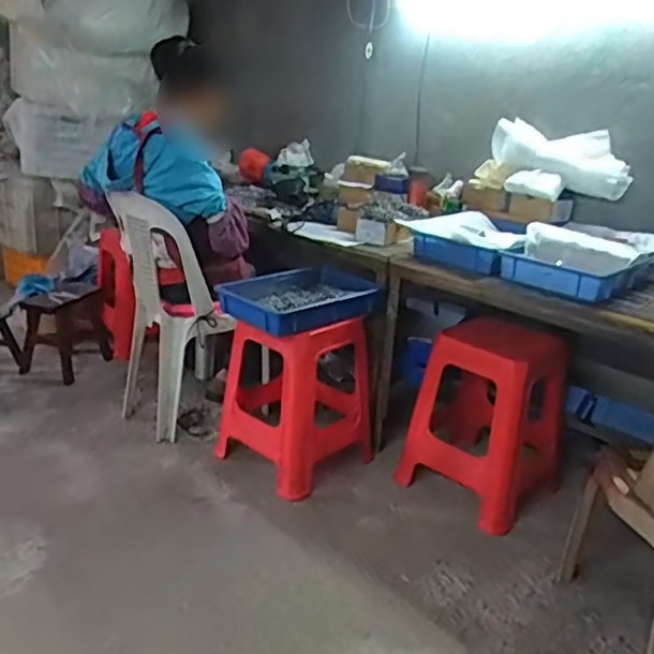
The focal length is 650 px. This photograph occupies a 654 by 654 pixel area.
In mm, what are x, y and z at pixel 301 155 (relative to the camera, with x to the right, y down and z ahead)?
(-96, -649, 2475)

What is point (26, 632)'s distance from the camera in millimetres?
1267

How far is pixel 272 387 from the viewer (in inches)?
82.33

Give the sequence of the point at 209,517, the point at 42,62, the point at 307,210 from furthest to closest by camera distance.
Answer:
the point at 42,62 > the point at 307,210 > the point at 209,517

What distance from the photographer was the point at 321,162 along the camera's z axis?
2.58 metres

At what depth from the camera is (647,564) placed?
4.936ft

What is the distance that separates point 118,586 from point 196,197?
95.0cm

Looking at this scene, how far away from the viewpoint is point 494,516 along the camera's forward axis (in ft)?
5.59

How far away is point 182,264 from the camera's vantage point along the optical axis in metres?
1.77

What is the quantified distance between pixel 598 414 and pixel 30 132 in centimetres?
224.0

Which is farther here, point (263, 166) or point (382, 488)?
point (263, 166)

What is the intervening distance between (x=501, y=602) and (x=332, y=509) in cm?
49.4

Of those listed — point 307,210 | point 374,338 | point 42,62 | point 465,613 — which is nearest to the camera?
point 465,613

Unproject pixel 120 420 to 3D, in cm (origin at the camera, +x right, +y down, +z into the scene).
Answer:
(-64.1, 29.1, 202.8)

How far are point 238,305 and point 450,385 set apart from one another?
2.125 ft

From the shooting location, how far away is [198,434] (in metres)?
2.06

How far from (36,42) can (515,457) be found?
213.7 cm

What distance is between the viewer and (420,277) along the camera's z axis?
1746mm

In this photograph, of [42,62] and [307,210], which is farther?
[42,62]

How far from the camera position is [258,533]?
5.376 ft

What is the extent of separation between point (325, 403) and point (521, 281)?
0.68 meters

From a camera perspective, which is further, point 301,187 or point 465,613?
point 301,187

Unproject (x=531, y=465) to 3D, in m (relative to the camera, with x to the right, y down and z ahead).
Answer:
(0.522, 0.355, 1.677)
